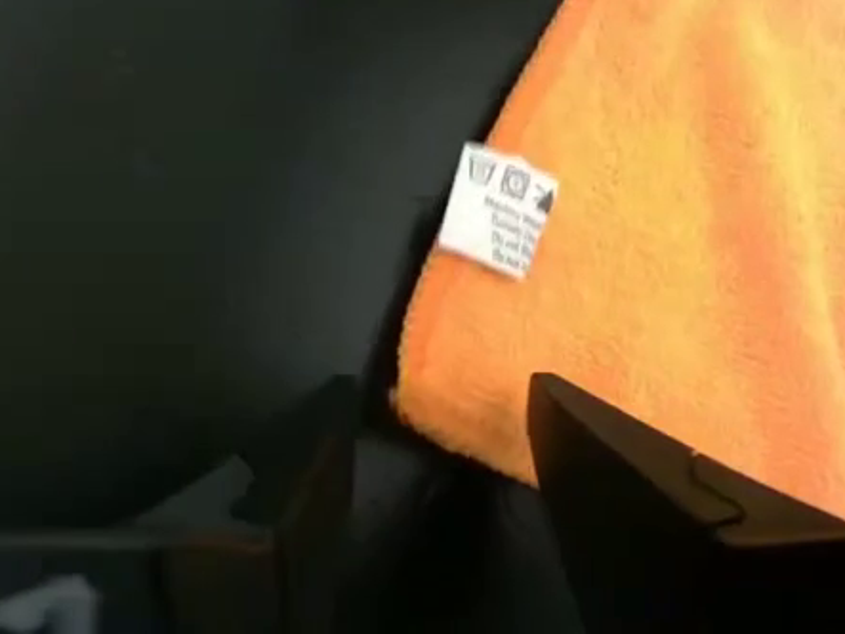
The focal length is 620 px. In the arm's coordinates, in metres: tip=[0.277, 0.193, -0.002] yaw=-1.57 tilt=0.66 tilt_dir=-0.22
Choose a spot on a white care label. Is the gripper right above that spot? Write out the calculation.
White care label: pixel (498, 211)
Going straight down, the gripper lands at: (435, 401)
Error right in the picture ~ 0.011 m
Error up in the picture ~ 0.036 m
Picture right, in the arm's axes = (cos(yaw), sin(yaw)) = (cos(-1.57), sin(-1.57)) = (0.001, -1.000)
Picture up, in the arm's axes = (-sin(yaw), cos(yaw)) = (1.000, 0.001)
Move = error right * picture right + error up * picture up = 0.011 * (0.001, -1.000) + 0.036 * (1.000, 0.001) = (0.036, -0.011) m
Goal = tip + move = (0.277, 0.193) + (0.036, -0.011) = (0.313, 0.182) m
Distance to move = sqrt(0.036**2 + (-0.011)**2) = 0.038 m
Lined up (within 0.02 m)? 0.038 >= 0.02, so no
